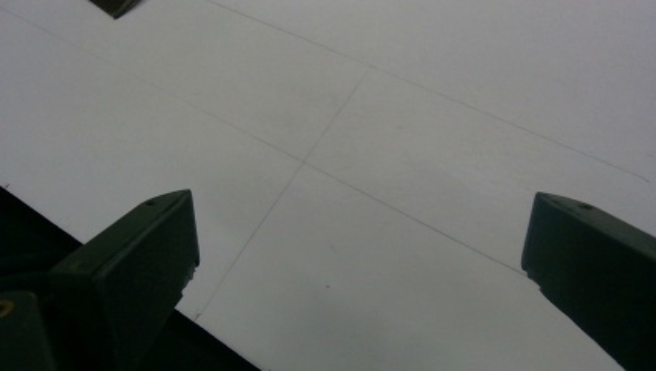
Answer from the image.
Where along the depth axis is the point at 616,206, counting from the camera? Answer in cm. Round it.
about 20 cm

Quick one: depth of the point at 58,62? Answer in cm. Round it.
about 26 cm

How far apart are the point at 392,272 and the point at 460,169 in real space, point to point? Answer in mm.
about 79 mm

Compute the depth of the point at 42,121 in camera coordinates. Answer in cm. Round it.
about 23 cm

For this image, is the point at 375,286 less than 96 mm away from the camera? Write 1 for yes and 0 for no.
0

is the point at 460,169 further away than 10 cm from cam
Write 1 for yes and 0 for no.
1

